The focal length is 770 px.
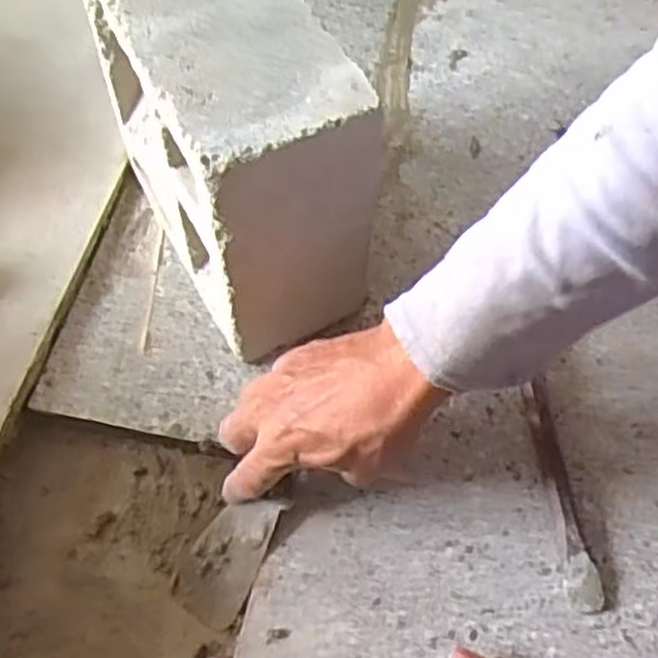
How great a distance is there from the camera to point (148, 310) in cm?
54.7

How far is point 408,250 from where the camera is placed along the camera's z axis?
1.896ft

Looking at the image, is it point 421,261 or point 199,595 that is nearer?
point 199,595

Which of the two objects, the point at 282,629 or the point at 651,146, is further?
the point at 282,629

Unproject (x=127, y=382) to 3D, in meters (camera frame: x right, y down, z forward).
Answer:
(-0.134, 0.035, 0.522)

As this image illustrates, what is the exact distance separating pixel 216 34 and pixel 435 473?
11.50 inches

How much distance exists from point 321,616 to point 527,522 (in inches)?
5.40

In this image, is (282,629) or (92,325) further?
(92,325)

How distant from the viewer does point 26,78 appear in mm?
650

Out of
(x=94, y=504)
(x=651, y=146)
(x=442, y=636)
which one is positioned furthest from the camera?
(x=94, y=504)

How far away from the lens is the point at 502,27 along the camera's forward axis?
69.9 cm

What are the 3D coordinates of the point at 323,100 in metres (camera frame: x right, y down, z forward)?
(-0.003, -0.113, 0.381)

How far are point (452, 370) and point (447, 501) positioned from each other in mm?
151

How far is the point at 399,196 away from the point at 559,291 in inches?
11.09

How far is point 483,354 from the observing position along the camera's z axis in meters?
0.358

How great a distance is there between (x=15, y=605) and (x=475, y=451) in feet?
0.968

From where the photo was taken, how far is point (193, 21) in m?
0.405

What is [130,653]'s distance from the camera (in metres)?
0.463

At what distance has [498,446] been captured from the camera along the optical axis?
50.2 cm

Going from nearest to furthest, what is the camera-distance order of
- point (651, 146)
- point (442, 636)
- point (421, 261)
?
point (651, 146)
point (442, 636)
point (421, 261)

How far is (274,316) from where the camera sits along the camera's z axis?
0.490 m

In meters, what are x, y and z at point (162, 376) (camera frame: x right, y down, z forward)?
(-0.112, 0.031, 0.525)

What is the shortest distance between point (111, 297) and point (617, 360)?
0.357 metres
